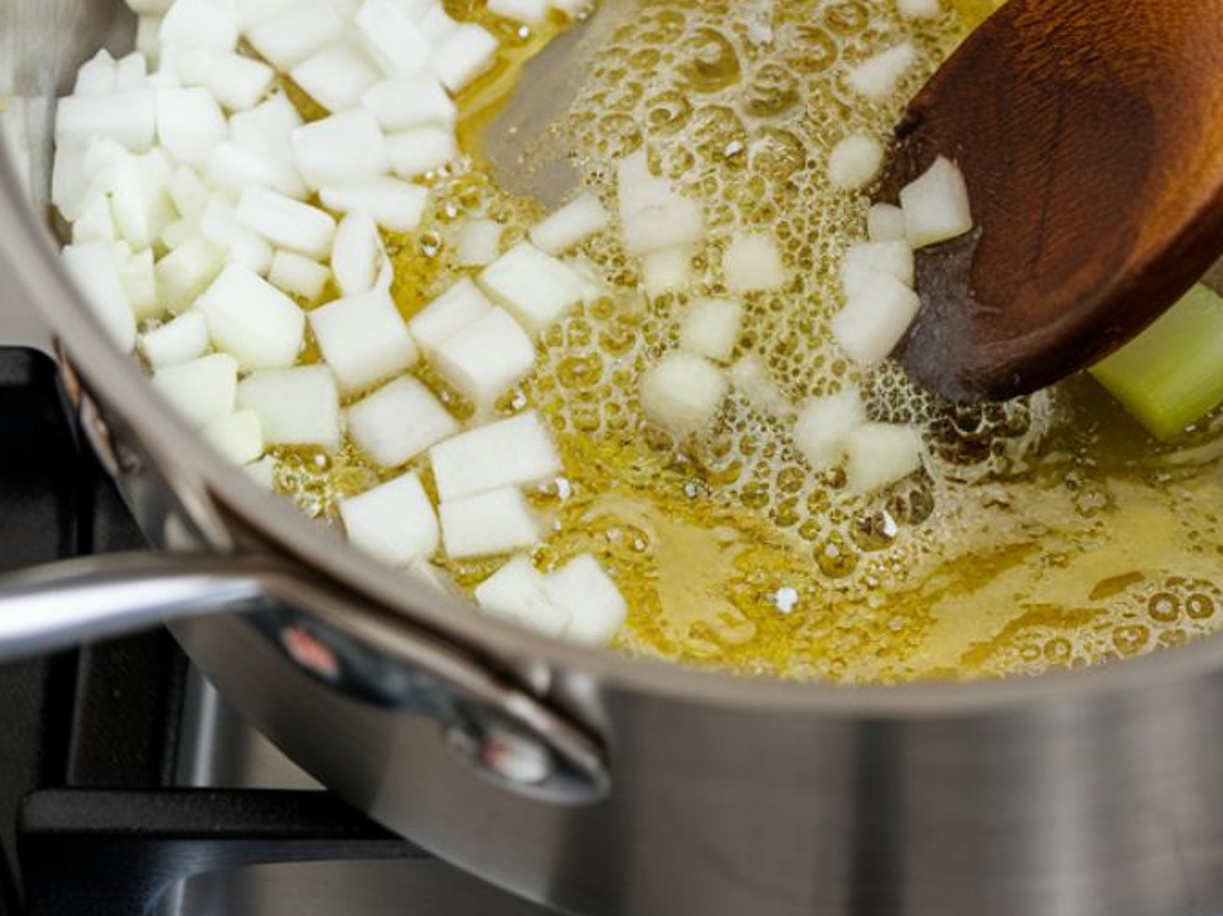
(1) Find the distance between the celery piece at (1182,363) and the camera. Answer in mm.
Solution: ~456 millimetres.
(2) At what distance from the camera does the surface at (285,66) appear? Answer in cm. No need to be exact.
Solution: ~49 centimetres.
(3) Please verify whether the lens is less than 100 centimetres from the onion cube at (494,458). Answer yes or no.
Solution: Yes.
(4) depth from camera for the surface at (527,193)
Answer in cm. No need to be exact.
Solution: ~48 centimetres.
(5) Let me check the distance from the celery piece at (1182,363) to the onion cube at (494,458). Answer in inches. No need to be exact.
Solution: ~3 inches.
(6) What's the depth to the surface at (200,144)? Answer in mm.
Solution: ~482 millimetres.
